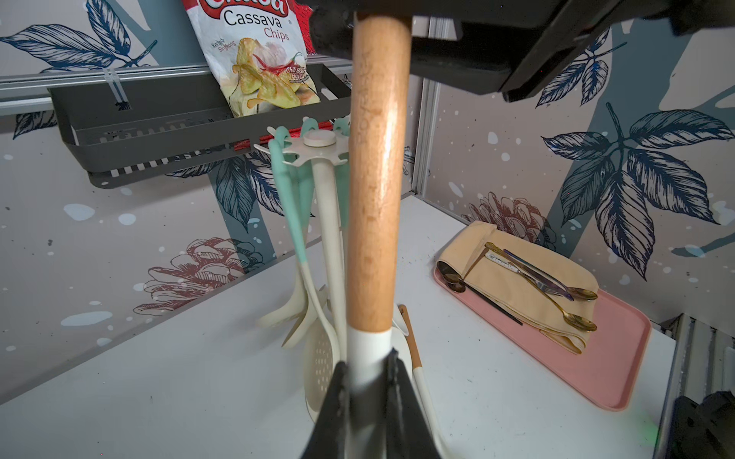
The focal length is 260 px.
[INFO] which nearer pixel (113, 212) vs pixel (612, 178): pixel (113, 212)
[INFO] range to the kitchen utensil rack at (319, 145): 20 cm
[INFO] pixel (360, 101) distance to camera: 7 cm
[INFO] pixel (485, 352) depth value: 49 cm
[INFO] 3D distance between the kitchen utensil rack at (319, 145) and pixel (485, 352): 49 cm
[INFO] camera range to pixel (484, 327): 53 cm
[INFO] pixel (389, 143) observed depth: 7 cm
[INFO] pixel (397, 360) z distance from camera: 9 cm
